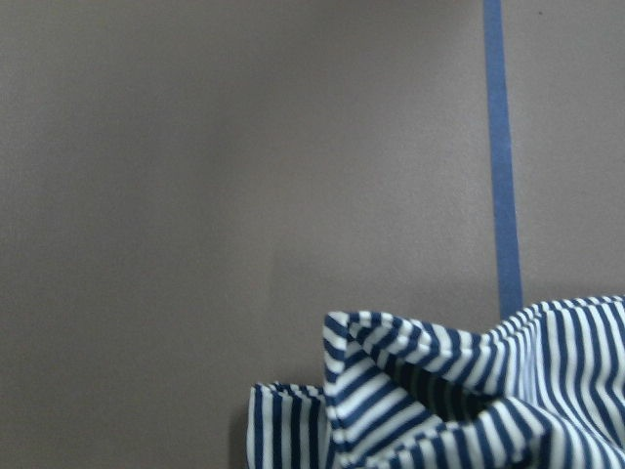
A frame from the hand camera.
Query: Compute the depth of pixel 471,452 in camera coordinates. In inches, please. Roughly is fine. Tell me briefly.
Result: Pixel 471,452 lies at roughly 5 in from the camera.
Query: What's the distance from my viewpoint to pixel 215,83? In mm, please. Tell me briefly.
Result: Relative to the camera, pixel 215,83 sits at a depth of 228 mm.
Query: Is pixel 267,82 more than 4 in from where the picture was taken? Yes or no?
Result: yes
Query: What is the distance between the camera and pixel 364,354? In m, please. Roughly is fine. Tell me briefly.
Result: The depth of pixel 364,354 is 0.16 m.
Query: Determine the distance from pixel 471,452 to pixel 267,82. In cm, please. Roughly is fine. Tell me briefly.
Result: The actual distance between pixel 471,452 and pixel 267,82 is close to 18 cm.
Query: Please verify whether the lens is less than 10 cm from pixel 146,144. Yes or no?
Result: no
